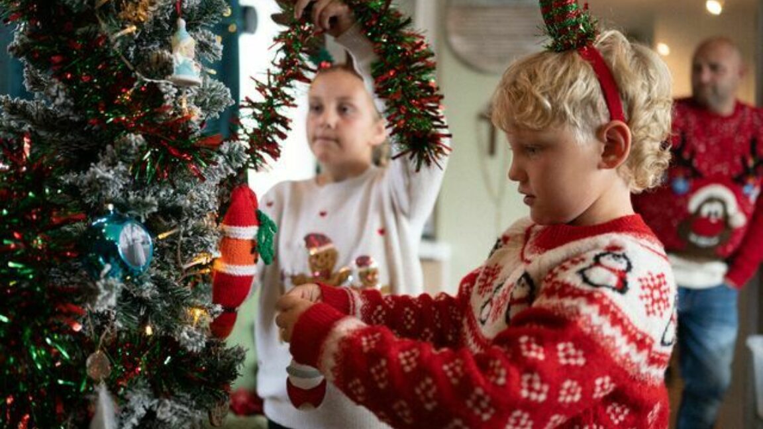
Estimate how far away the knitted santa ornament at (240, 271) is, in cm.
105.2
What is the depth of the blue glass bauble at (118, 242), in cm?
86.9
